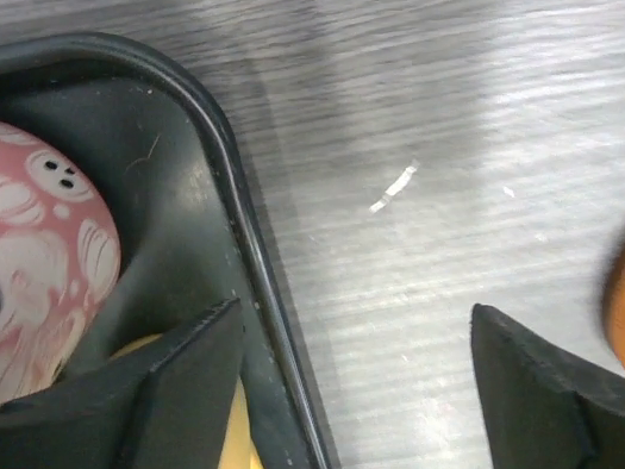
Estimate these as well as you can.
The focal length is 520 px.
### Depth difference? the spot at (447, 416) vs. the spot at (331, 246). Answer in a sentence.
Subtracting the depth of the spot at (331, 246) from that of the spot at (447, 416) gives 0.041 m.

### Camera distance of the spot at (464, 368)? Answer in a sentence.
The estimated depth of the spot at (464, 368) from the camera is 0.224 m.

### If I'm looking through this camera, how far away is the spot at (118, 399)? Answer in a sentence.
From the look of it, the spot at (118, 399) is 0.079 m from the camera.

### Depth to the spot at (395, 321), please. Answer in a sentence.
The camera is separated from the spot at (395, 321) by 0.213 m.

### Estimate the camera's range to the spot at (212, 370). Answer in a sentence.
In camera coordinates, the spot at (212, 370) has a depth of 0.120 m.

